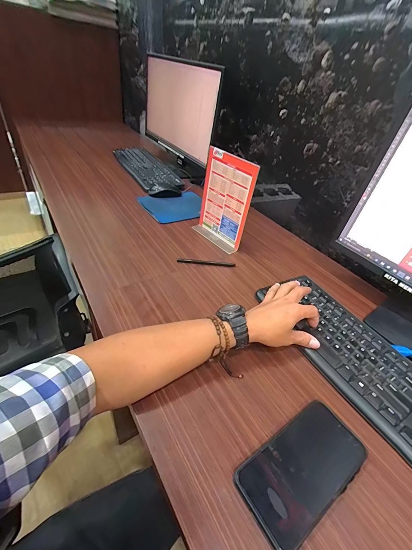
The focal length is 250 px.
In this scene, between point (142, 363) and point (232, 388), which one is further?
point (232, 388)

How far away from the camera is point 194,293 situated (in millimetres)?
495

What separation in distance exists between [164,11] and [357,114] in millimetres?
1071

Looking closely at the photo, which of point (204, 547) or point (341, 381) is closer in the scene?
point (204, 547)

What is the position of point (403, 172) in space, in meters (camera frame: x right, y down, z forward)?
(0.351, -0.182, 0.445)

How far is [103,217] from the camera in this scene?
74.6cm

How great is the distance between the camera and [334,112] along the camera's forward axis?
620 millimetres

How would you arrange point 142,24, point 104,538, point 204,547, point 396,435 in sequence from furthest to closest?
point 142,24, point 104,538, point 396,435, point 204,547

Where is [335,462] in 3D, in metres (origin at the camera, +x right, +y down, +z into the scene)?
(0.153, 0.221, 0.295)

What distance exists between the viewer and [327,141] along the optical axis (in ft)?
2.128

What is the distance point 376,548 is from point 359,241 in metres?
0.473

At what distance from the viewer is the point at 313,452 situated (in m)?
0.304

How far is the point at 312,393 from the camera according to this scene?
375 millimetres

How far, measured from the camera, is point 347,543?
25.4 centimetres

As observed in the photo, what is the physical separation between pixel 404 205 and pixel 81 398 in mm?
590

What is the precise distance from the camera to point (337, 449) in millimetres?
306

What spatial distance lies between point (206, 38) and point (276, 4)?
0.340 metres

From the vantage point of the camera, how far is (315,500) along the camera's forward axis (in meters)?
0.267

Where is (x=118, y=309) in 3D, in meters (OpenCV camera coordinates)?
(-0.159, 0.063, 0.454)

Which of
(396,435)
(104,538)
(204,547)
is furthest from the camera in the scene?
(104,538)

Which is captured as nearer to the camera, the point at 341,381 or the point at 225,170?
the point at 341,381

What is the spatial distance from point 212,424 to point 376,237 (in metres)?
0.468

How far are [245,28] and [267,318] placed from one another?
3.040ft
